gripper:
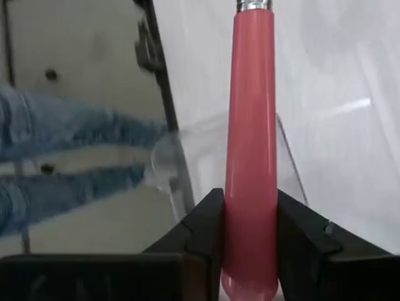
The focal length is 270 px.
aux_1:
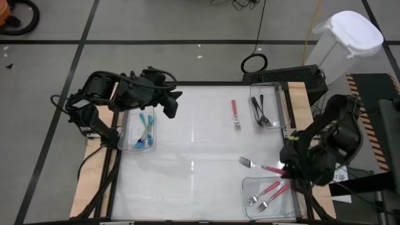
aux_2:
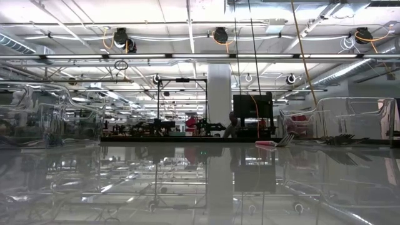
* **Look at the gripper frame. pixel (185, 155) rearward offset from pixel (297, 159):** 0.077 m
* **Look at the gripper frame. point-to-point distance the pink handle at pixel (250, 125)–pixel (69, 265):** 0.065 m
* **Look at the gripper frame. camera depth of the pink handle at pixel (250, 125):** 0.087 m
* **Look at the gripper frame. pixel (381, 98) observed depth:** 0.341 m
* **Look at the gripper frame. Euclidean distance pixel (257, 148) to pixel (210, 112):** 0.365 m
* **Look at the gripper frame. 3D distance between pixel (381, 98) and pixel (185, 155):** 0.301 m
